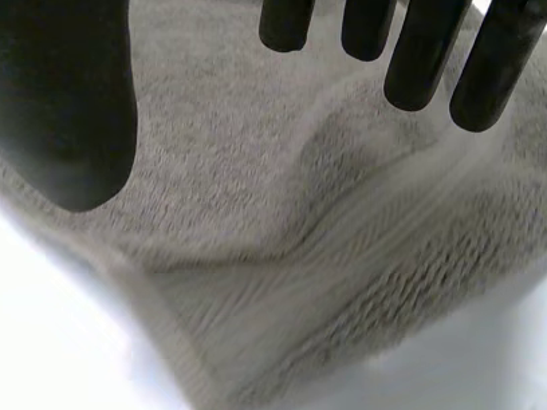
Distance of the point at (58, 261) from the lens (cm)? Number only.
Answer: 18.9
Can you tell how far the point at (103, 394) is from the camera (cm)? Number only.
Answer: 15.8
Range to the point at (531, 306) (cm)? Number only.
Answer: 19.0
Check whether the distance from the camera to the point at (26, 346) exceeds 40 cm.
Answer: No
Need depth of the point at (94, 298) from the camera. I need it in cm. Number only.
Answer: 18.0
